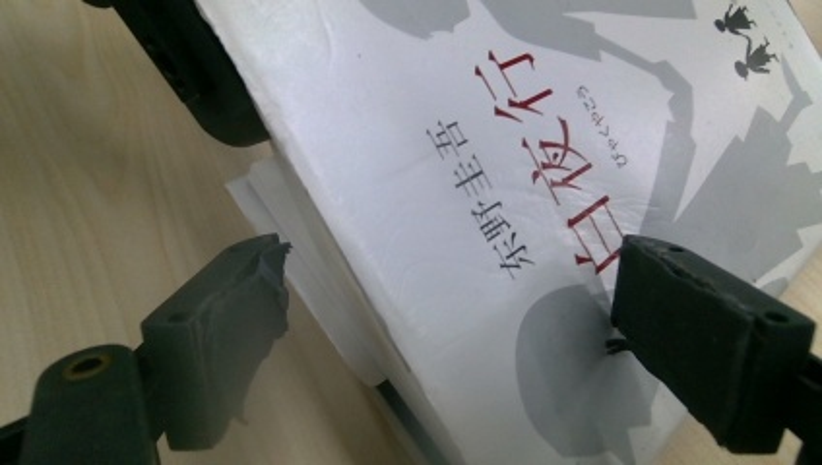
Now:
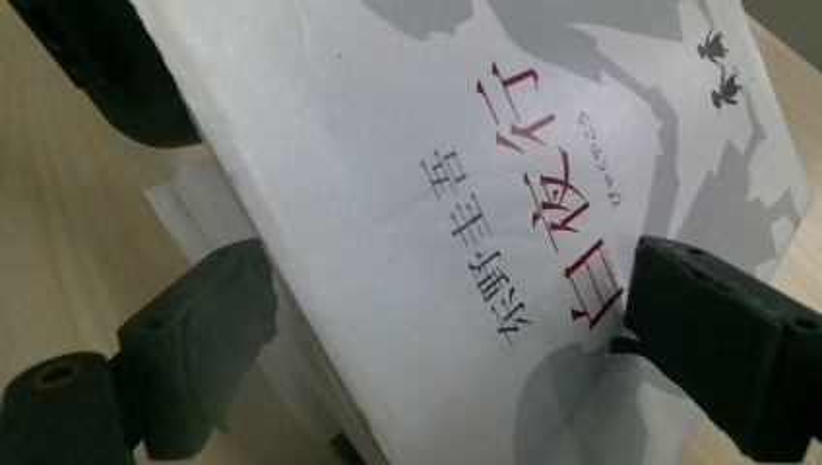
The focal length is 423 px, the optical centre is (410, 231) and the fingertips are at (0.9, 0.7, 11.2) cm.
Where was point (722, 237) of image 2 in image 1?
[754, 201]
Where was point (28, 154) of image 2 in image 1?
[141, 159]
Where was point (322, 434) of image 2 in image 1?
[370, 378]
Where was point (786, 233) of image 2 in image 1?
out of view
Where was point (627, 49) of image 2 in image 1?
[629, 30]
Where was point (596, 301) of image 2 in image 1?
[601, 249]
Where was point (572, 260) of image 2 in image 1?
[575, 213]
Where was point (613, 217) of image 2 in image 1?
[619, 177]
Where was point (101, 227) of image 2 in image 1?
[194, 213]
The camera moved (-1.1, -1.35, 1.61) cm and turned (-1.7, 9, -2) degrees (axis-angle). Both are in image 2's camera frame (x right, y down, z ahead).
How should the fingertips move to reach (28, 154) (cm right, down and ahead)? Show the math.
In image 1: (141, 159)
Lens distortion: small
Corrected for the turn = (141, 159) rotated by (1.7, -9, 2) degrees = (38, 124)
Parallax in y = 124 - 154 = -30 px
Pixels from centre = 124 - 231 = -107 px
Depth = (focal length * move down - pixels from centre * move ahead) / parallax = (423 * (-1.35) - (-107) * 1.61) / (-30) = (-571.05 - (-172.27)) / (-30) = -398.78 / (-30) = 13.3 cm
Right of the camera = (x - centre x) * depth / focal length = (28 - 410) * 13.3 / 423 = -12.0 cm
Down from the camera = (y - centre y) * depth / focal length = (154 - 231) * 13.3 / 423 = -2.4 cm
Offset = (right, down, depth) - fingertips = (-12.0, -2.4, 13.3) - (0.9, 0.7, 11.2) = (-12.9, -3.1, 2.1) cm
Between the fingers? no
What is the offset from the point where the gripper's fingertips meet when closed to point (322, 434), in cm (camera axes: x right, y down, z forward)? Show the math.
In image 1: (370, 378)
Lens distortion: small
Corrected for the turn = (370, 378) rotated by (1.7, -9, 2) degrees = (297, 365)
Parallax in y = 365 - 434 = -69 px
Pixels from centre = 365 - 231 = 134 px
Depth = (focal length * move down - pixels from centre * move ahead) / parallax = (423 * (-1.35) - 134 * 1.61) / (-69) = (-571.05 - 215.74) / (-69) = -786.79 / (-69) = 11.4 cm
Right of the camera = (x - centre x) * depth / focal length = (322 - 410) * 11.4 / 423 = -2.4 cm
Down from the camera = (y - centre y) * depth / focal length = (434 - 231) * 11.4 / 423 = 5.5 cm
Offset = (right, down, depth) - fingertips = (-2.4, 5.5, 11.4) - (0.9, 0.7, 11.2) = (-3.3, 4.8, 0.2) cm
Between the fingers? no
